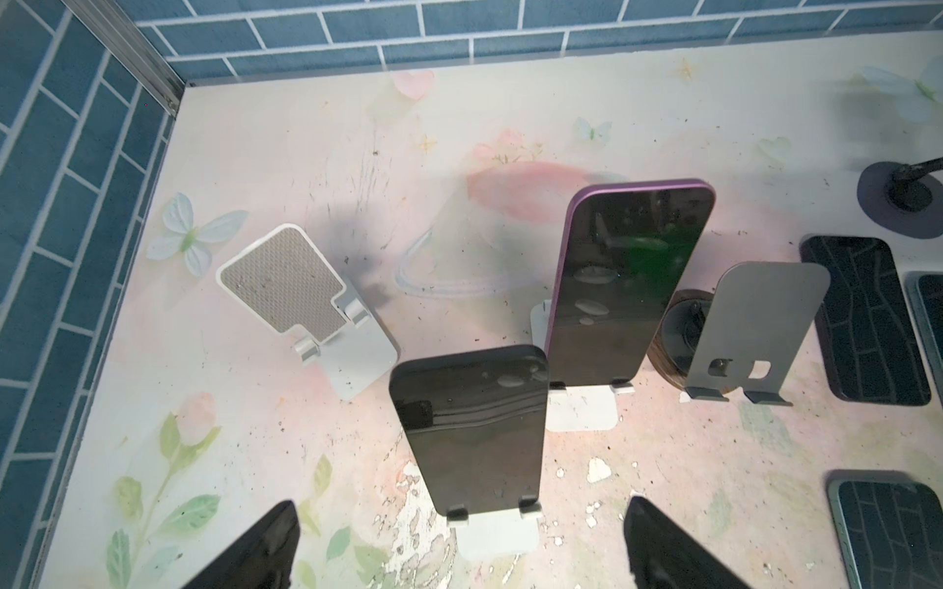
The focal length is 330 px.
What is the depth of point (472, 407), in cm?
15.4
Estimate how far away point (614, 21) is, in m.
0.41
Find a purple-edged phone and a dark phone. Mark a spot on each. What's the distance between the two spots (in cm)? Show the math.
Purple-edged phone: pixel (633, 227), depth ≈ 16.9 cm
Dark phone: pixel (469, 401), depth ≈ 15.1 cm
Difference across the image ≈ 11.6 cm
Depth difference = 16.9 − 15.1 = 1.8 cm
Distance = √(difference across the image² + depth difference²) = √(11.6² + 1.8²) = 11.7 cm
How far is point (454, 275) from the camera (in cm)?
33.9
